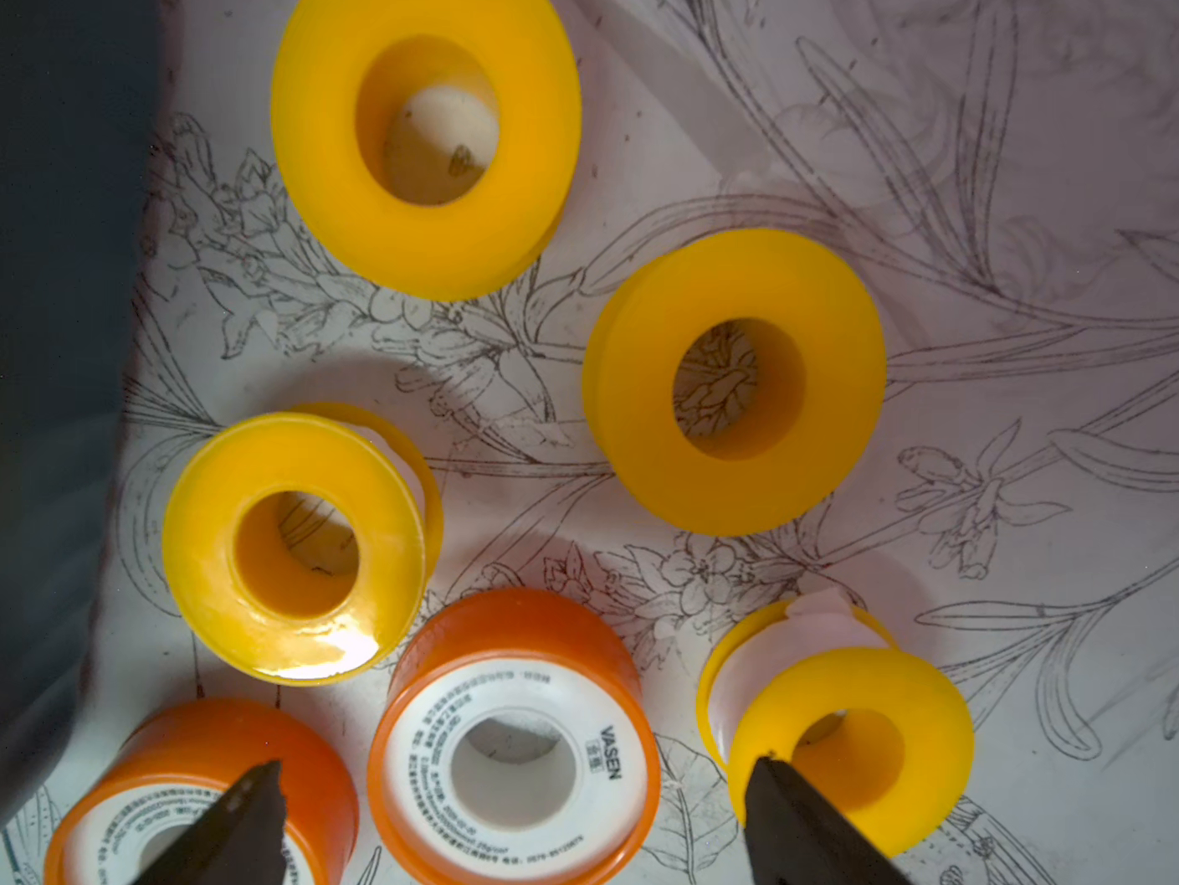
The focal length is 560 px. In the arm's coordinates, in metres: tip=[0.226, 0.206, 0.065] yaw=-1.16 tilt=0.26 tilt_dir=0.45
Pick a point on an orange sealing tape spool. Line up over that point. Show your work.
Orange sealing tape spool: at (516, 749)
Spot straight below the gripper: (521, 693)
Error right in the picture ≈ -0.002 m
Error up in the picture ≈ -0.027 m
Picture right, in the arm's axes = (cos(yaw), sin(yaw)) = (cos(-1.16), sin(-1.16)) = (0.399, -0.917)
Picture up, in the arm's axes = (-sin(yaw), cos(yaw)) = (0.917, 0.399)
Move = error right × picture right + error up × picture up = -0.002 × (0.399, -0.917) + (-0.027) × (0.917, 0.399) = (-0.026, -0.009) m
Goal = tip + move = (0.226, 0.206) + (-0.026, -0.009) = (0.200, 0.197) m
Distance to move = √((-0.026)² + (-0.009)²) = 0.028 m
Lined up before the move (within 0.02 m)? 0.028 ≥ 0.02, so no
